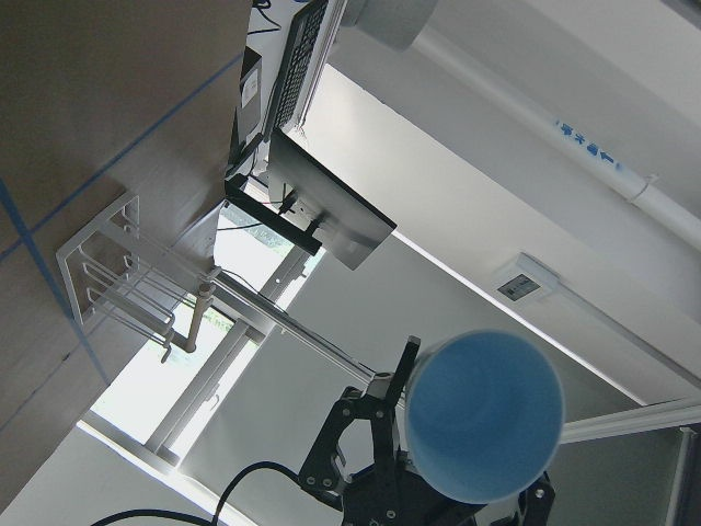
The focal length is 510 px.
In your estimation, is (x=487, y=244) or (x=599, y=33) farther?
(x=487, y=244)

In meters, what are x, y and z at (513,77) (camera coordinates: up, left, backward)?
(0.955, -0.820, -2.575)

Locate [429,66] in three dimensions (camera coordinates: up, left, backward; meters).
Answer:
(0.956, -0.378, -2.440)

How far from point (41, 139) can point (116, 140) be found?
0.12 meters

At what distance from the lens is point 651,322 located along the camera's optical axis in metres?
2.52

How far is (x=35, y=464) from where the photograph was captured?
1076 millimetres

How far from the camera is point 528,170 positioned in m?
2.40

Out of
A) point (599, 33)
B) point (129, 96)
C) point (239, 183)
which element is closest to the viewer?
point (129, 96)

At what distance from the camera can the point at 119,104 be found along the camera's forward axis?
551 millimetres

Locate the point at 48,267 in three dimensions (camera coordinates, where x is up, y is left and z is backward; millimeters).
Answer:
(-2, 373, -627)

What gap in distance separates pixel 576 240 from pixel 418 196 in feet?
2.63

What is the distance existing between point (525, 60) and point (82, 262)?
2.43m

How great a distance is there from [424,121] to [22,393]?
6.472 feet

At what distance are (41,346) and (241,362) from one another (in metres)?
2.03

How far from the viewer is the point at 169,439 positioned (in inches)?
97.73

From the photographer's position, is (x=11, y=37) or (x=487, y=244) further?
(x=487, y=244)

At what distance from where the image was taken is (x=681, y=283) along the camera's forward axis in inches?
95.45

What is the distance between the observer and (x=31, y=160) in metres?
0.48

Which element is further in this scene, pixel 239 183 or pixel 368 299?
pixel 368 299

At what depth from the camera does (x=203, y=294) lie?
2.133 feet

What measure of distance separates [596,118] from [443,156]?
87.6 centimetres

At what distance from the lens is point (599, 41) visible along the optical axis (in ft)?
7.63

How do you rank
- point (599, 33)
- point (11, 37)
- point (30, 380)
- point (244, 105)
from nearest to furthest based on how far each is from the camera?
point (11, 37) → point (30, 380) → point (244, 105) → point (599, 33)
